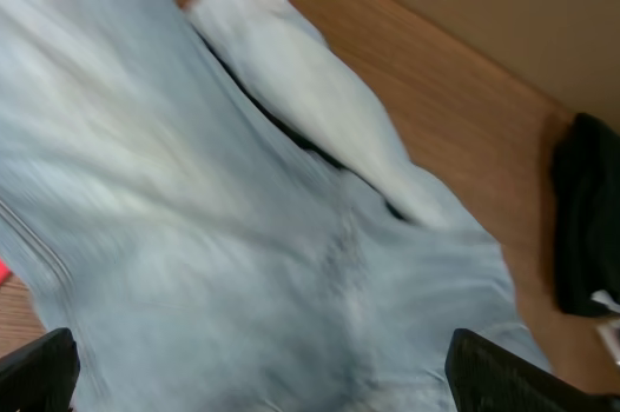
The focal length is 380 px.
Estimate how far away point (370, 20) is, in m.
0.410
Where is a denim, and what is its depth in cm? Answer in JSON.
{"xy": [261, 304], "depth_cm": 29.6}
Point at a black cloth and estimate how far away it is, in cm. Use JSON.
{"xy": [597, 170], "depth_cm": 47.0}
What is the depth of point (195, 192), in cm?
28.2
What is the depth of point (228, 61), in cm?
31.3
